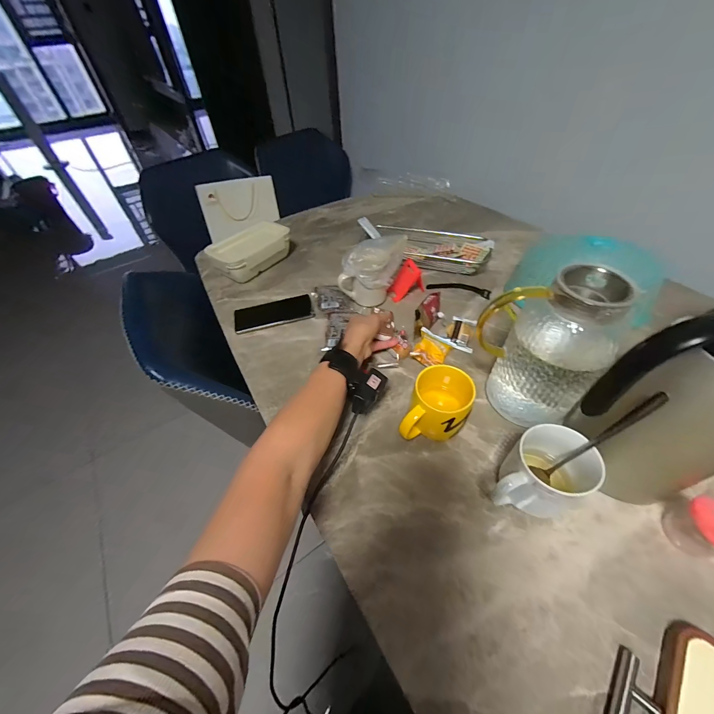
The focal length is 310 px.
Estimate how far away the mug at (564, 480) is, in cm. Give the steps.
Edges: (498, 472), (605, 472)
Actual size across the line of sight ~ 12.9 cm
Size in the image = 605 - 498 = 107 px
Depth = focal length * actual size / size in the image = 310 * 12.9 / 107 = 37.4 cm
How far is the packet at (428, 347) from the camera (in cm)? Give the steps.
Edges: (414, 345), (444, 362)
Actual size across the line of sight ~ 6.3 cm
Size in the image = sqrt((444 - 414)**2 + (362 - 345)**2) = 34 px
Depth = focal length * actual size / size in the image = 310 * 6.3 / 34 = 57.4 cm
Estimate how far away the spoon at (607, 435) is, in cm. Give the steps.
Edges: (537, 478), (668, 398)
Actual size across the line of sight ~ 16.7 cm
Size in the image = sqrt((668 - 537)**2 + (478 - 398)**2) = 153 px
Depth = focal length * actual size / size in the image = 310 * 16.7 / 153 = 33.8 cm
